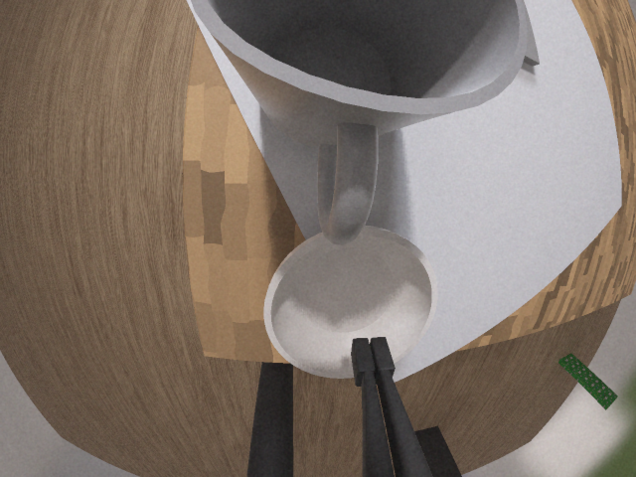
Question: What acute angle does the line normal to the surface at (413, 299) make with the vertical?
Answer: about 59 deg

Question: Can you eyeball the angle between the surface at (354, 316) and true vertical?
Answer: about 90 deg

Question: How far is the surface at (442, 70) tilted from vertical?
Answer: about 0 deg

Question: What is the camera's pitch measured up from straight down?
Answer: about 17 deg

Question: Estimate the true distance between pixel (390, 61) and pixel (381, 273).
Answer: about 13 centimetres

